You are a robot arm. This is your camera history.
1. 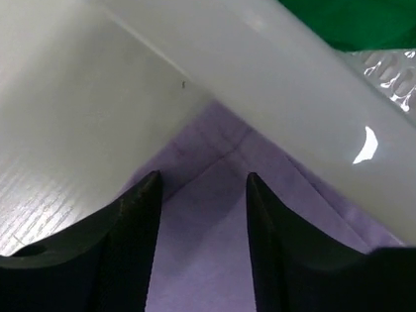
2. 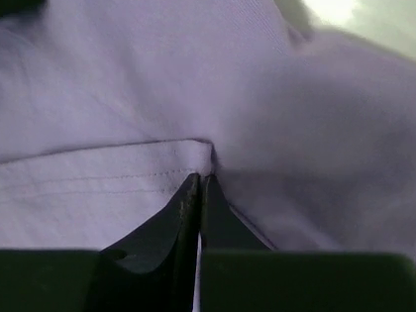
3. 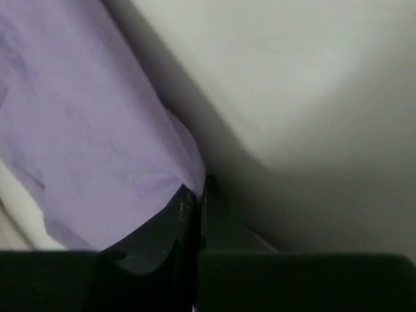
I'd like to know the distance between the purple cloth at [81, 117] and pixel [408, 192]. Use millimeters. 141
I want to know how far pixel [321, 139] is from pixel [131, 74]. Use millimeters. 73
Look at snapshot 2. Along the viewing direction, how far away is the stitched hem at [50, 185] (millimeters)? 185
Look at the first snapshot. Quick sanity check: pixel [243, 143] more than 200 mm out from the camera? No.
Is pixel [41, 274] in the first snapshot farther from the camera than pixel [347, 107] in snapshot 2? No.
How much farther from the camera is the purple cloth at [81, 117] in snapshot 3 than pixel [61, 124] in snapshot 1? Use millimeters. 33
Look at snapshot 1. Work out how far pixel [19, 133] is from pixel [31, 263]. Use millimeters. 94
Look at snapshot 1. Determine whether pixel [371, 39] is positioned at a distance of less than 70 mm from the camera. No.
